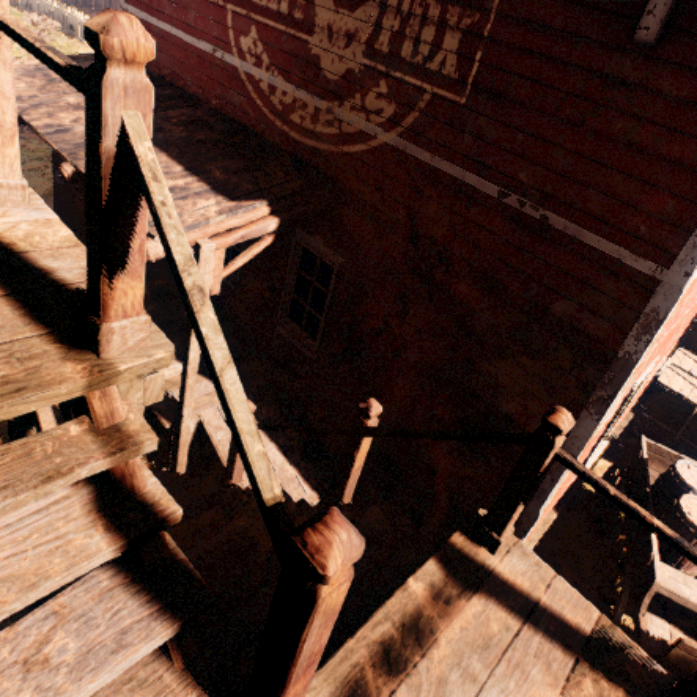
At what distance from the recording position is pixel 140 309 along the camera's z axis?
202 centimetres

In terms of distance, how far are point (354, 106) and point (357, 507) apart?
5490 millimetres

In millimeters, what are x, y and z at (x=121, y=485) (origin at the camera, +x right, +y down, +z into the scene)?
(-821, 486, 2026)

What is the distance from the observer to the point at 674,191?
3607 mm

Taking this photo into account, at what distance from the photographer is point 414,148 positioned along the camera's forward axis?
519cm

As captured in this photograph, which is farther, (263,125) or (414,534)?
(263,125)

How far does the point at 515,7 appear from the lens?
13.2 ft

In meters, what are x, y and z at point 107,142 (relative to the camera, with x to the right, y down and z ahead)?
(-0.73, -0.64, 1.56)

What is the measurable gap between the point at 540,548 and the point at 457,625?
547 centimetres

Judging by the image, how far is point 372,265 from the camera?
20.2 feet

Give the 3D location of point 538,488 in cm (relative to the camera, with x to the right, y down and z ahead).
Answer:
(203, 144, 534)

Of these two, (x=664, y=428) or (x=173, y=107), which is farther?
(x=664, y=428)

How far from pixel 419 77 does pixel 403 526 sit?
427 cm

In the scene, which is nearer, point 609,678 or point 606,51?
point 609,678

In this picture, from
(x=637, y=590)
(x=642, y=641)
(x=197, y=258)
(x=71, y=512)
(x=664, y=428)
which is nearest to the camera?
(x=71, y=512)

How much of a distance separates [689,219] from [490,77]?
2.19 m

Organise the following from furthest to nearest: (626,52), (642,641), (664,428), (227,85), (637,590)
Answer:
(664,428) > (227,85) > (637,590) > (642,641) > (626,52)

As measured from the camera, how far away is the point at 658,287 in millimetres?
3891

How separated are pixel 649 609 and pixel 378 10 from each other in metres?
7.62

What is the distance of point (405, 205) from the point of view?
5523 mm

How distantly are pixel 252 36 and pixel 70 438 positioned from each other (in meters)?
6.46

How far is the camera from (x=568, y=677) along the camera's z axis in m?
2.95

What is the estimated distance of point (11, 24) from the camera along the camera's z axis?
198 centimetres
